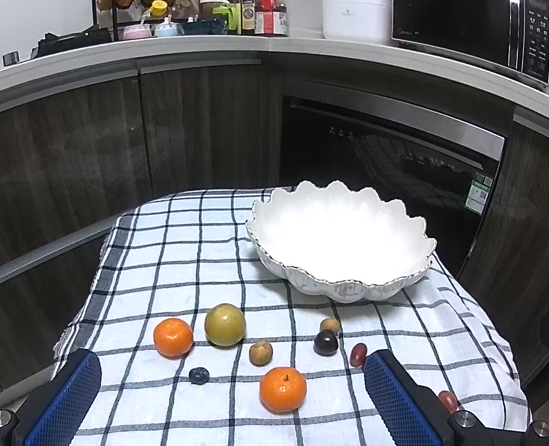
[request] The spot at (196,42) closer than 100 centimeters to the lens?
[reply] Yes
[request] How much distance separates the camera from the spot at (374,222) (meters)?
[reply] 0.555
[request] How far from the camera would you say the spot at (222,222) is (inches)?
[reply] 22.8
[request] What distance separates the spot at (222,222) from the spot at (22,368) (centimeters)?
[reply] 66.6
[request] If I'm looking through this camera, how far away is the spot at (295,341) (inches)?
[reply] 14.1
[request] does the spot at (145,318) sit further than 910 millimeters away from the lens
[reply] No
